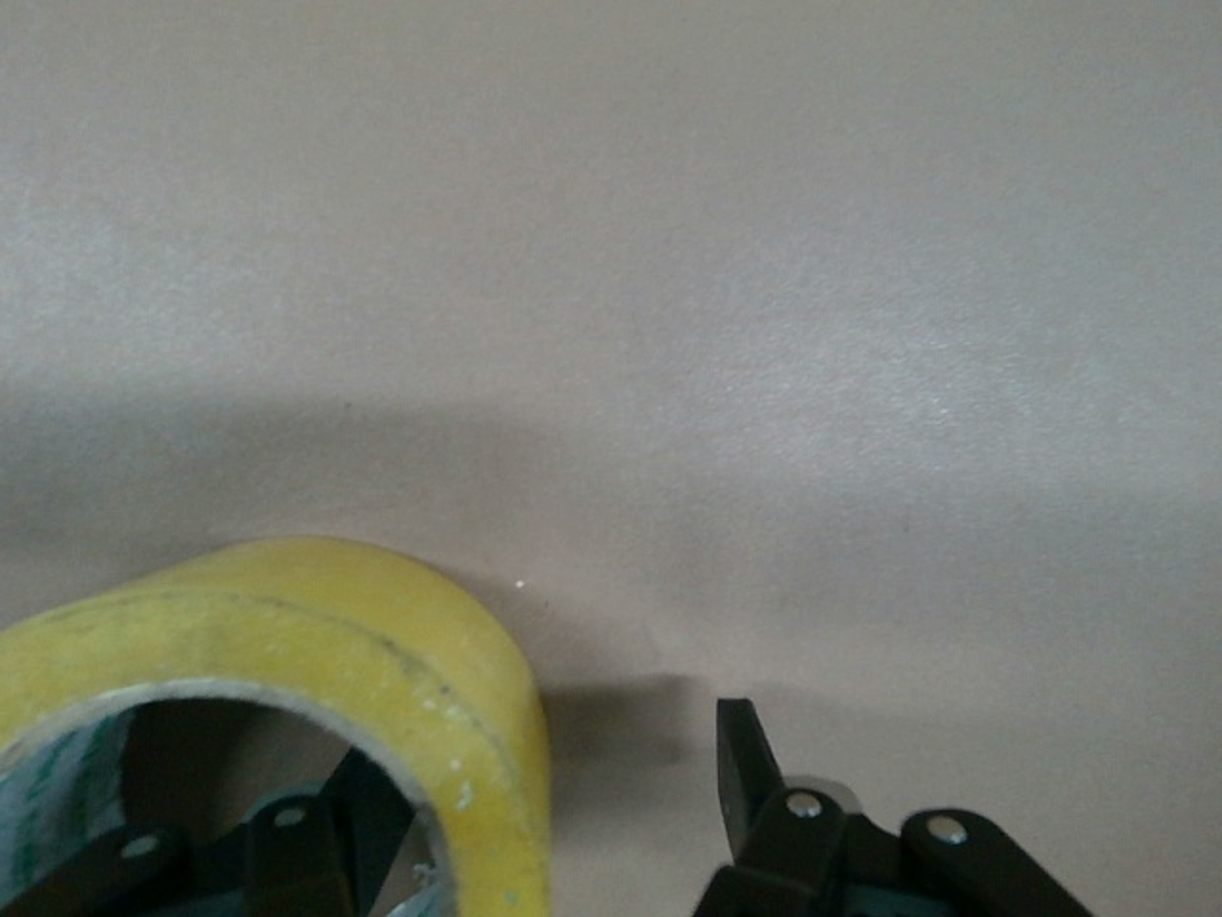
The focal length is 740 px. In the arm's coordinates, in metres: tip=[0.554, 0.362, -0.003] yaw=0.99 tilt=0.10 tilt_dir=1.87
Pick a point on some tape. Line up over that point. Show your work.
Tape: at (346, 635)
Where the gripper would land: (566, 729)
Offset right in the picture ~ -0.033 m
Offset up in the picture ~ 0.036 m
Picture right, in the arm's axes = (cos(yaw), sin(yaw)) = (cos(0.99), sin(0.99)) = (0.549, 0.836)
Picture up, in the arm's axes = (-sin(yaw), cos(yaw)) = (-0.836, 0.549)
Move = offset right * picture right + offset up * picture up = -0.033 * (0.549, 0.836) + 0.036 * (-0.836, 0.549) = (-0.048, -0.008) m
New position = tip + move = (0.554, 0.362) + (-0.048, -0.008) = (0.506, 0.354) m
Distance to move = sqrt((-0.048)**2 + (-0.008)**2) = 0.049 m
Lined up to begin with (within 0.02 m)? 0.049 >= 0.02, so no
